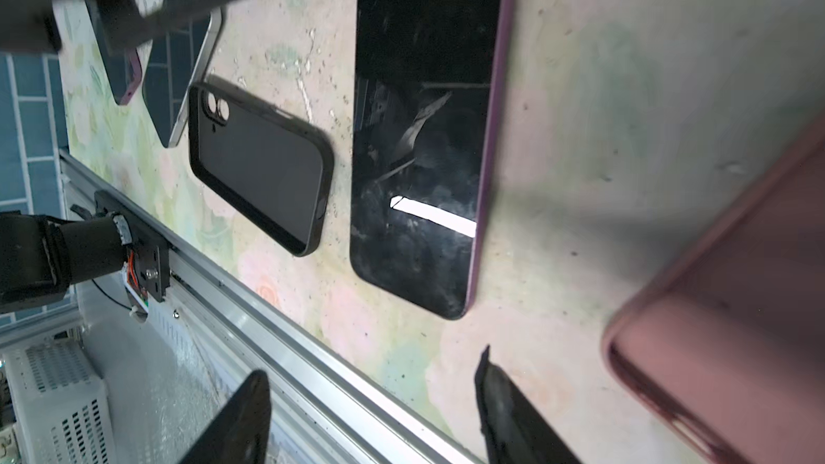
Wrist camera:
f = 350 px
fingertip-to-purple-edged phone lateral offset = right 2.6cm
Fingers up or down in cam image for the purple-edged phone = up
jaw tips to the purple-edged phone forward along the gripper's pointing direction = 8.7cm
